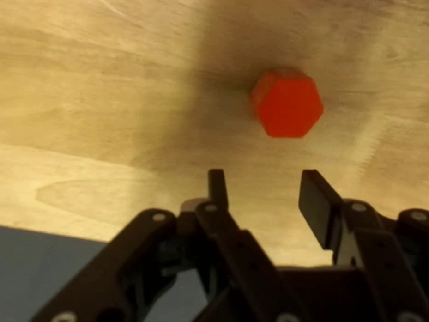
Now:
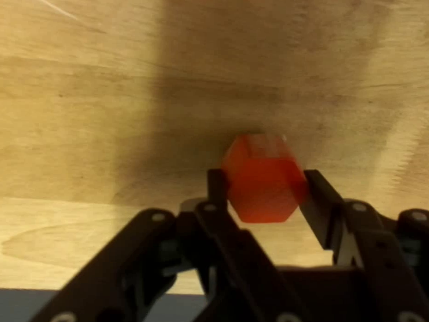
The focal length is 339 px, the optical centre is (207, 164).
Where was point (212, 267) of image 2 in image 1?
on the gripper
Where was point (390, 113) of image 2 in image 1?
[358, 115]
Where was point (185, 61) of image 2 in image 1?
[202, 56]
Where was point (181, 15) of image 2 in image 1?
[203, 21]
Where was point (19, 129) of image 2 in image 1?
[67, 96]
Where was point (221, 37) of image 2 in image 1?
[231, 41]
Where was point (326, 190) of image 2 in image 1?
on the gripper
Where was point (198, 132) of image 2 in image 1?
[205, 114]
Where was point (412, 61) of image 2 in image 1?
[376, 75]
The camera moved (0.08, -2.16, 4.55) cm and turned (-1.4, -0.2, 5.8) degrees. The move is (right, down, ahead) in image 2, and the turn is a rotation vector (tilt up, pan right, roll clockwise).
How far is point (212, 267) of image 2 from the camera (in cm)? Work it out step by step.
Same point in image 1: it moves with the camera, so can't triangulate
Estimated depth ≈ 10.5 cm
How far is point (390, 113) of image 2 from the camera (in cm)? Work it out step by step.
Same point in image 1: (358, 115)
Lens distortion: small
Without the rotation = (358, 115) rotated by (1.4, 0.2, -5.8) degrees = (354, 91)
Shift in x = 354 − 390 = -36 px
Pixels from centre = 354 − 207 = 147 px
Depth = (focal length × move right − pixels from centre × move ahead) ÷ shift = (339 × 0.08 − 147 × 4.55) ÷ (-36) = (27.12 − 668.85) ÷ (-36) = -641.73 ÷ (-36) = 17.8 cm
